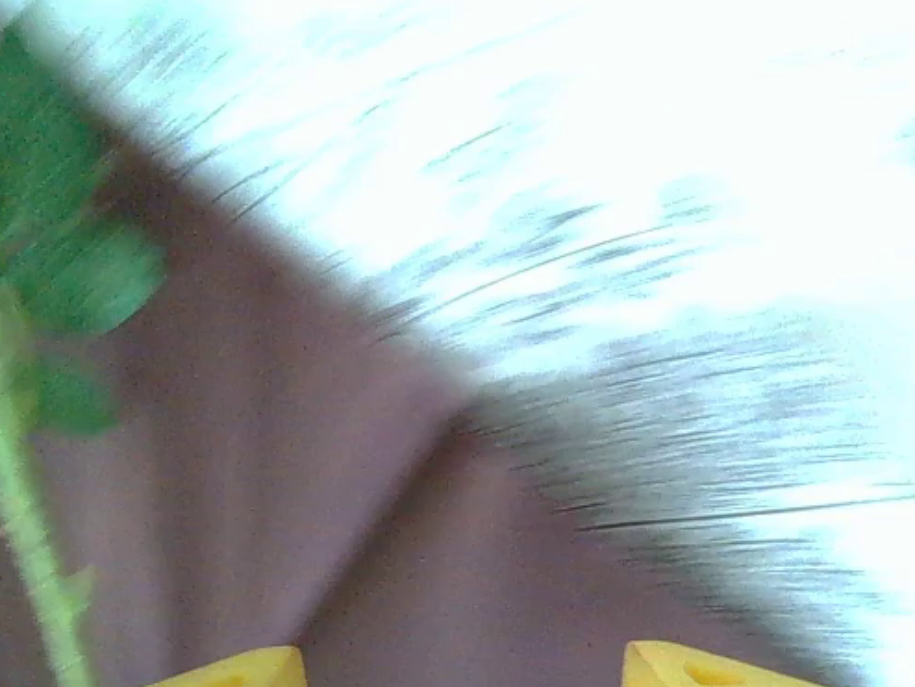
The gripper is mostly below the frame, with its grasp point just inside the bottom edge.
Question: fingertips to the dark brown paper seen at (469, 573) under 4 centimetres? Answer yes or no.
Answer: No.

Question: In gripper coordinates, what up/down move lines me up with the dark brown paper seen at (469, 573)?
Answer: 4.9 centimetres down.

